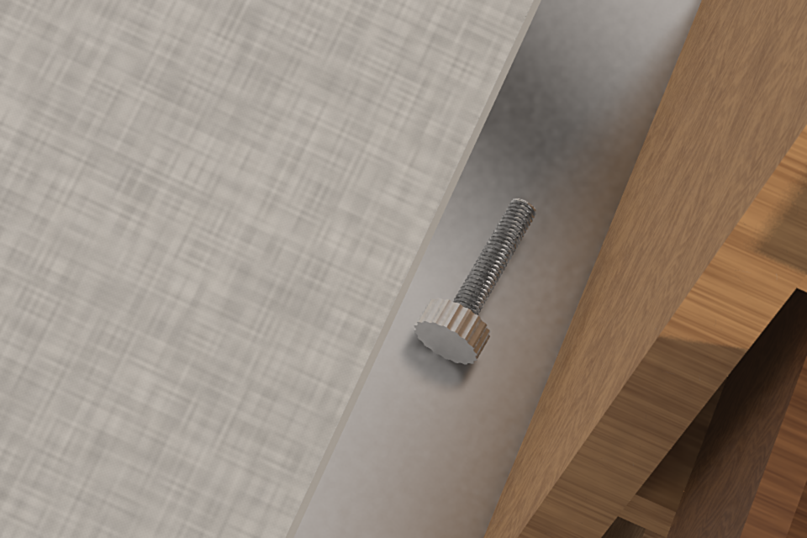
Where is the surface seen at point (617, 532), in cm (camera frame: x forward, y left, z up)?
(77.9, -5.3, -6.5)

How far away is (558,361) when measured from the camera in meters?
0.848

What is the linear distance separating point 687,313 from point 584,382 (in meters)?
0.138

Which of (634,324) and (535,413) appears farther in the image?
(535,413)

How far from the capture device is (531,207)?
0.863 meters

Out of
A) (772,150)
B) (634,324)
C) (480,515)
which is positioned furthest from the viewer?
(480,515)

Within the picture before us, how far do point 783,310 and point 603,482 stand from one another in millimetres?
59

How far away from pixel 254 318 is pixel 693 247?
0.968 metres

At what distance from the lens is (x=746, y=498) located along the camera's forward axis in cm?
59.3

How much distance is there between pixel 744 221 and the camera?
559mm

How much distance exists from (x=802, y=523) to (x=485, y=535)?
16.2 cm

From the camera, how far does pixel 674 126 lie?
0.805 m

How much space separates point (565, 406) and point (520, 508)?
0.027m

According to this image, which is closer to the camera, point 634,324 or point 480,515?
point 634,324

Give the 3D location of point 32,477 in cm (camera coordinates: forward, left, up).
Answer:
(152.6, 17.9, -10.0)

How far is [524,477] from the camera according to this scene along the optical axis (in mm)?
788

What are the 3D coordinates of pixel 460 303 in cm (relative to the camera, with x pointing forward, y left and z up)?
(84.9, -1.5, -0.9)

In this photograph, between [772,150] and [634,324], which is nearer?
[772,150]

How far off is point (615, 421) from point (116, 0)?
3.311ft

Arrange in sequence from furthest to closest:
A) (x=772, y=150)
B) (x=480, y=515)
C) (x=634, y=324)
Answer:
1. (x=480, y=515)
2. (x=634, y=324)
3. (x=772, y=150)

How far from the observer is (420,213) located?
1615 mm

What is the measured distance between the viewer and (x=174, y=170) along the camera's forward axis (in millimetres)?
1600

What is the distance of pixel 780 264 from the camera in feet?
1.862
